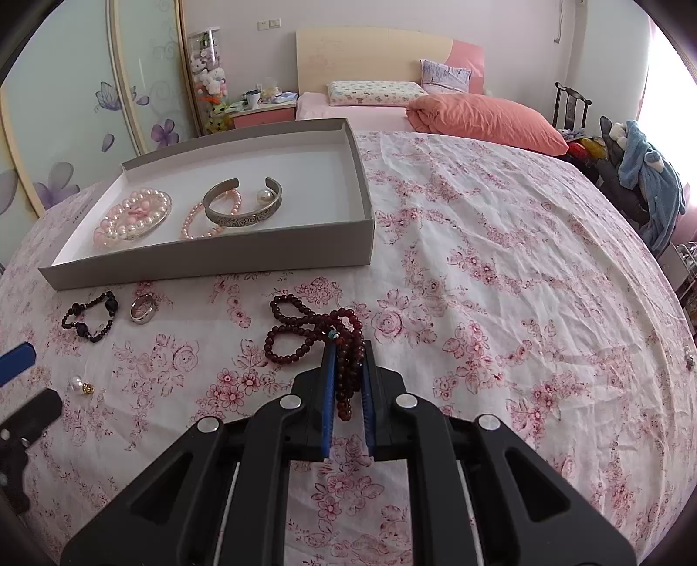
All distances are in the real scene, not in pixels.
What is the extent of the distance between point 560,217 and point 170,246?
341 millimetres

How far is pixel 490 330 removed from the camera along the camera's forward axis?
0.438 feet

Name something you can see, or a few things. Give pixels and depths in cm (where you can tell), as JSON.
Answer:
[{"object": "pink-and-white pearl bracelets", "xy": [133, 216]}, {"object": "dark red beaded necklace", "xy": [305, 333]}, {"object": "engraved silver cuff bangle", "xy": [242, 209]}, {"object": "shallow grey cardboard tray", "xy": [218, 257], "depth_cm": 14.5}, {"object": "thin peach bead bracelet", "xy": [192, 222]}, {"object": "pink floral bedsheet", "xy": [501, 270], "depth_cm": 16.4}]

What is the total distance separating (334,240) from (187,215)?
0.143m

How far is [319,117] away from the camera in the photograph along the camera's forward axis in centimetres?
124.3

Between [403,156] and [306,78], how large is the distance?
1.885 metres

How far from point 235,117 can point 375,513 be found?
2013 millimetres

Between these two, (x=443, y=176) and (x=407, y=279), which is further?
(x=443, y=176)

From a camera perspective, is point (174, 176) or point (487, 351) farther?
point (174, 176)

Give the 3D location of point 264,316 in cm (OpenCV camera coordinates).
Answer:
(-4.6, 1.8, 14.2)

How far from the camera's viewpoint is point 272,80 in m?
1.553

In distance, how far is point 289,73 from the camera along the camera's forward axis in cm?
152.9

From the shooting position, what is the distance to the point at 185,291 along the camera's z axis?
6.00 inches

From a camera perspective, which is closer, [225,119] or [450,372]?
[450,372]

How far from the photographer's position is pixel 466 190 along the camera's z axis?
9.04 inches

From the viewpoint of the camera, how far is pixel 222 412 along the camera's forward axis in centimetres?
10.7

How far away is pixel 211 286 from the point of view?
0.509 ft

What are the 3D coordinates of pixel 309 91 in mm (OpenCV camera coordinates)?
(-288, -1419, 1609)
